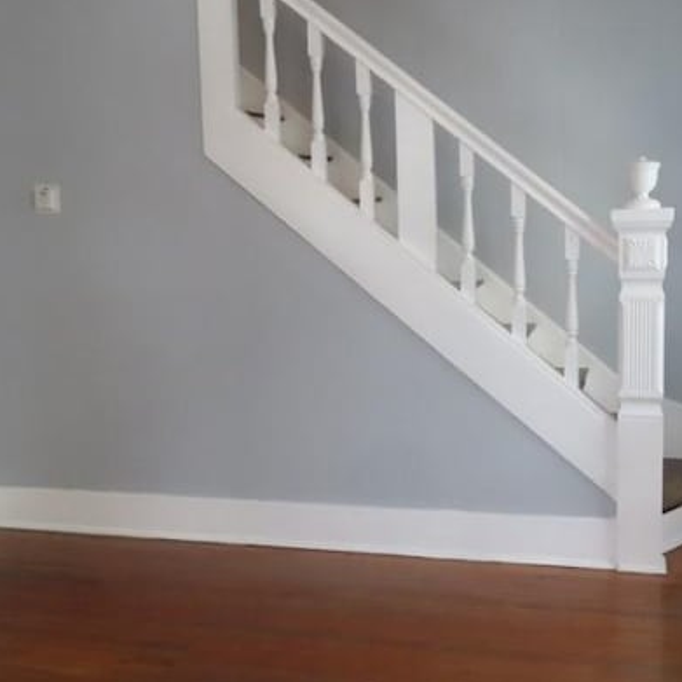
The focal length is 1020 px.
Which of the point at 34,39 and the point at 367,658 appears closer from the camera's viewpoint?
the point at 367,658

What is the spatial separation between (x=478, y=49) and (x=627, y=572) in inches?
85.2

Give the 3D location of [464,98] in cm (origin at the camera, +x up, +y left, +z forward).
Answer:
(101, -51, 424)

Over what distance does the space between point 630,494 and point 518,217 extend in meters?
0.97

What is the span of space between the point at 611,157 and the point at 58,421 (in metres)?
2.44

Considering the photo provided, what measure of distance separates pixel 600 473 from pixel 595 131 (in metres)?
1.50

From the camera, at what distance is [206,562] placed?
3.57 metres

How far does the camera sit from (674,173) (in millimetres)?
4101

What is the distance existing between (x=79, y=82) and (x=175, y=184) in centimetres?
54

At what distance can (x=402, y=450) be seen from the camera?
3.57m

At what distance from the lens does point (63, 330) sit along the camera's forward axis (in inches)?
153

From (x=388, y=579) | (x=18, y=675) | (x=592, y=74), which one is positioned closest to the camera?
(x=18, y=675)

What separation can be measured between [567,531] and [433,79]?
1948 millimetres

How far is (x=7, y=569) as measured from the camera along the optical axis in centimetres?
355

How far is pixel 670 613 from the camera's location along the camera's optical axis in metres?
3.03

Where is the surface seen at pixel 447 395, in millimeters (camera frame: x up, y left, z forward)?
(-185, -363, 3504)

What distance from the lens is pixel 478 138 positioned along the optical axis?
3.39 m

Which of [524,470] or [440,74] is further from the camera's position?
[440,74]

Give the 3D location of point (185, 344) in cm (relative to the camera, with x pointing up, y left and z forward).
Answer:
(-1, 57, 375)

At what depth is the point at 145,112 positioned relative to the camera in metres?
3.68

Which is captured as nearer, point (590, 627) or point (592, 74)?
point (590, 627)

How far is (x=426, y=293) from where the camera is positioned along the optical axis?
3466mm

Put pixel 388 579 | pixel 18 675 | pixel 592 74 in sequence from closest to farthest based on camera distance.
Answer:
pixel 18 675, pixel 388 579, pixel 592 74
